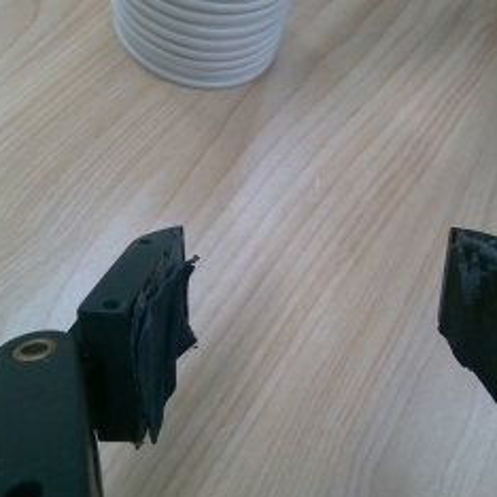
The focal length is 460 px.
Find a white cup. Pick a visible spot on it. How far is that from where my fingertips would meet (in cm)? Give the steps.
Where the fingertips would meet: pixel (310, 263), depth ≈ 11.2 cm
White cup: pixel (202, 41), depth ≈ 17.1 cm
Forward = object depth − fingertip depth = 17.1 − 11.2 = 5.9 cm
Right of the fingertips ≈ -3.5 cm
Down from the fingertips ≈ -8.1 cm
Total distance = √(forward² + right² + down²) = √(5.9² + (-3.5)² + (-8.1)²) = 10.6 cm
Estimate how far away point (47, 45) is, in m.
0.184
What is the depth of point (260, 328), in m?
0.157
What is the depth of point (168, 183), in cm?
17.1
